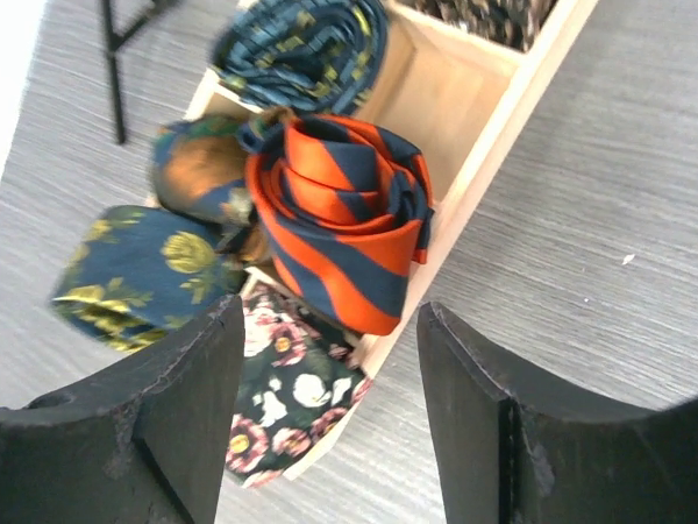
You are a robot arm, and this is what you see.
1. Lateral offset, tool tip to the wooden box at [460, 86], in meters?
0.068 meters to the right
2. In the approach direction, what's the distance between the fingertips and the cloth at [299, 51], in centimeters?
15.1 centimeters
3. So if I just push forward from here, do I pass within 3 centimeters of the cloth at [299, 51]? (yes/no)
yes
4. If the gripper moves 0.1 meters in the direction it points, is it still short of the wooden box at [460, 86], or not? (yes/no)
yes
